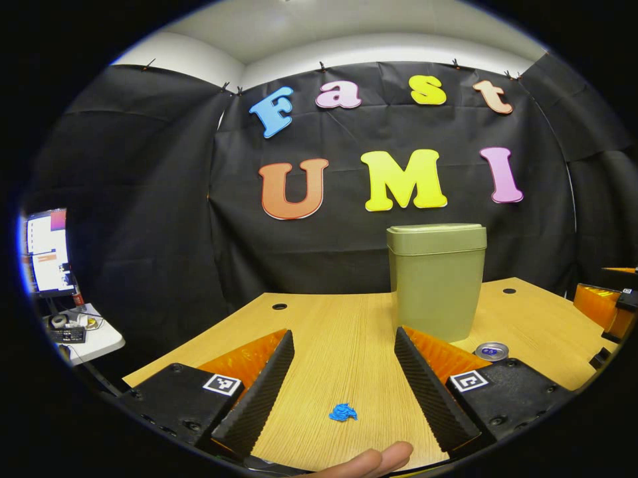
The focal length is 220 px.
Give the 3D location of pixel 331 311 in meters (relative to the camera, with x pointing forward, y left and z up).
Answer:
(0.601, -0.034, -0.247)

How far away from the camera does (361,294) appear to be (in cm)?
72.2

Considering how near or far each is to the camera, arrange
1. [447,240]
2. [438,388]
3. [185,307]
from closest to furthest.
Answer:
1. [438,388]
2. [447,240]
3. [185,307]

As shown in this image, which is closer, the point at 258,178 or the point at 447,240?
the point at 447,240

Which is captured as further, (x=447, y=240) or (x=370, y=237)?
(x=370, y=237)

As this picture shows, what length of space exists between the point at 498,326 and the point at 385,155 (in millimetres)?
816

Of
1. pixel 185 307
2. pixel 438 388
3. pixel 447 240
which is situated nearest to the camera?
pixel 438 388

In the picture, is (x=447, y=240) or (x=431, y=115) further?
(x=431, y=115)

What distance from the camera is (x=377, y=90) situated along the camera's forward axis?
0.791 m

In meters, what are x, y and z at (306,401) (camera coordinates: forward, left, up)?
(0.240, 0.032, -0.289)

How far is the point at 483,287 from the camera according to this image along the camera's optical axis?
581mm

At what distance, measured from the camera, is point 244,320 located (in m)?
0.558

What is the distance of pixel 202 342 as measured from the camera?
0.417 m

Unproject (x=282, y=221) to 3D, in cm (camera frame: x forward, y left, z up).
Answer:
(85.5, 15.1, 8.1)

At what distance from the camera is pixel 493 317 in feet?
1.226

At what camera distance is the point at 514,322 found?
31.7 centimetres

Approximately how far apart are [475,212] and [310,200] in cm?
69.5

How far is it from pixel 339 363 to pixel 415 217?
67.6cm

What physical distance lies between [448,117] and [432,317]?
1004 millimetres

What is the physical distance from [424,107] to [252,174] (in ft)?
2.926

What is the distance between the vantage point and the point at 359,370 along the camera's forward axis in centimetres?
31.4

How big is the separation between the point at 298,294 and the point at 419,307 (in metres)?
0.525

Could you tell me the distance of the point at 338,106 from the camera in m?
0.831
